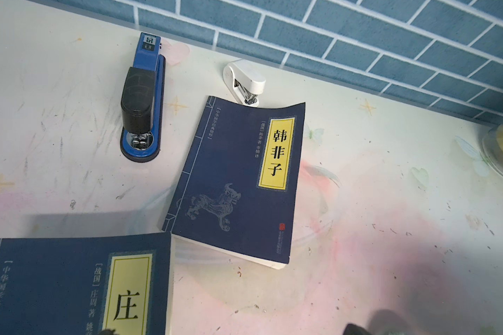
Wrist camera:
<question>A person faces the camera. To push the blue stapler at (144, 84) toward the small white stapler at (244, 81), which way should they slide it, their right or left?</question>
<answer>left</answer>
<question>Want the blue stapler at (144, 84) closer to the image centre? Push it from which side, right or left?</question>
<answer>left</answer>
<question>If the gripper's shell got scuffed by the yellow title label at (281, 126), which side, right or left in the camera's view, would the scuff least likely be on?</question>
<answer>left</answer>
